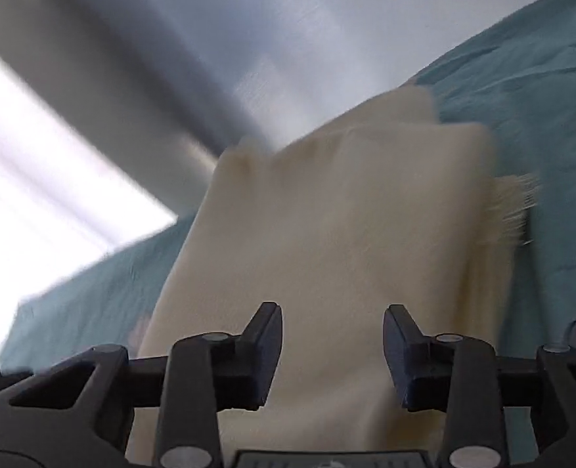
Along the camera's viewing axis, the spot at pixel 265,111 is 52 cm out.
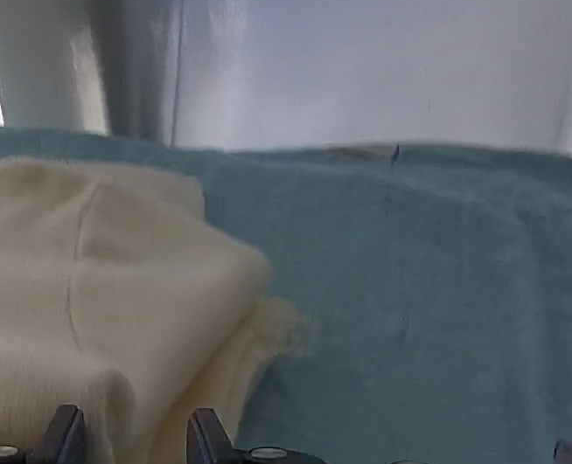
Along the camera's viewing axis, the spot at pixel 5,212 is 32 cm out.
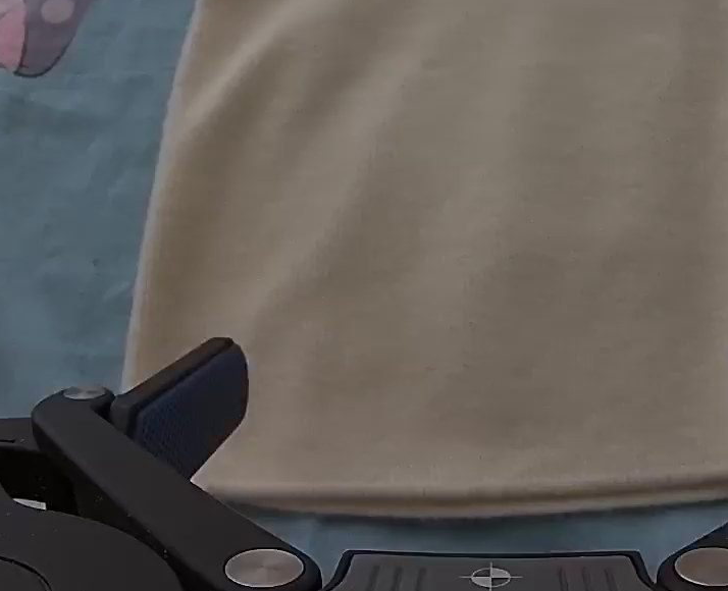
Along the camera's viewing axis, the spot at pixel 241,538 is 7 cm out.
